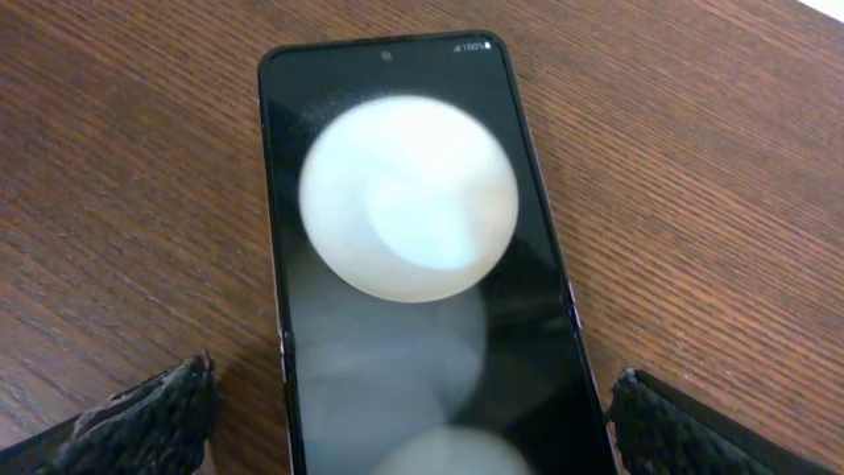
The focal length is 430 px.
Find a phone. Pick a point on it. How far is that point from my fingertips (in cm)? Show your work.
Where the fingertips would meet: pixel (418, 389), depth: about 9.5 cm
Phone: pixel (438, 374), depth: about 10.2 cm
Forward = object depth - fingertip depth = 10.2 - 9.5 = 0.7 cm
Right of the fingertips: about 0.5 cm
Down from the fingertips: about -0.2 cm
Distance = sqrt(forward^2 + right^2 + down^2) = sqrt(0.7^2 + 0.5^2 + (-0.2)^2) = 0.9 cm
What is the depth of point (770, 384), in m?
0.115
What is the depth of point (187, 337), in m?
0.105
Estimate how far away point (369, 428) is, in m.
0.097
